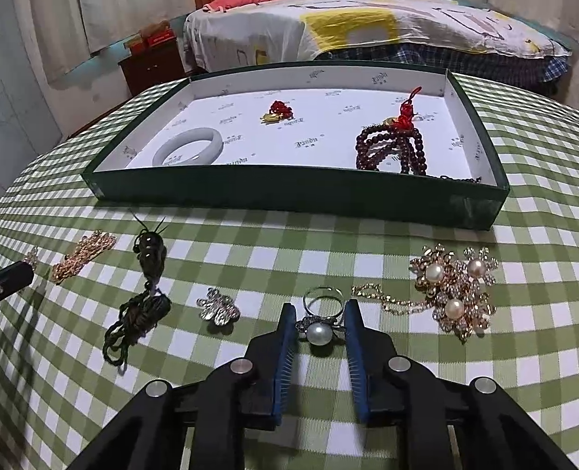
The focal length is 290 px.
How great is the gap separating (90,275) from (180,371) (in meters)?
0.11

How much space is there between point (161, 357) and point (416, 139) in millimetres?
200

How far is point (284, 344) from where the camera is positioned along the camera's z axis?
0.09 meters

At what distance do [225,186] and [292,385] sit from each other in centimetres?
11.9

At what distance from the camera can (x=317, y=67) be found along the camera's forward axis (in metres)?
0.28

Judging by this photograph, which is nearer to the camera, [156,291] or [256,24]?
[156,291]

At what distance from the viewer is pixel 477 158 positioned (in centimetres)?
16.0

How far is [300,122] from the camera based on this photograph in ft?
0.82

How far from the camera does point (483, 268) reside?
0.11 metres

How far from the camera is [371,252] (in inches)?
5.80

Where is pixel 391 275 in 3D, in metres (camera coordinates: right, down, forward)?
(0.051, 0.021, 0.136)

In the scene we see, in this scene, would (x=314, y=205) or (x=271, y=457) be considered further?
(x=314, y=205)

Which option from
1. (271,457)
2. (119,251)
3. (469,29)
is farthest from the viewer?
(469,29)

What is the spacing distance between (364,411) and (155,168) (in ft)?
0.59

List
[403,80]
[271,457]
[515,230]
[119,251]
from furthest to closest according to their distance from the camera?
[403,80] → [119,251] → [515,230] → [271,457]

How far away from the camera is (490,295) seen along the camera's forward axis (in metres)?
0.12

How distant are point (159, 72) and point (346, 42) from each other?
1852mm

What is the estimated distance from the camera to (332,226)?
0.16 meters

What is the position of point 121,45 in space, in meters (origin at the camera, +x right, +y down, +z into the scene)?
(-1.378, -1.489, 1.572)

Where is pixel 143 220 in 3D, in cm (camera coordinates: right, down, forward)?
(-11.3, -1.1, 19.8)

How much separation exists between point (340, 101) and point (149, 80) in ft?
6.83

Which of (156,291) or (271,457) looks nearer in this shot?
(271,457)

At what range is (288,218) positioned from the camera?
0.17m
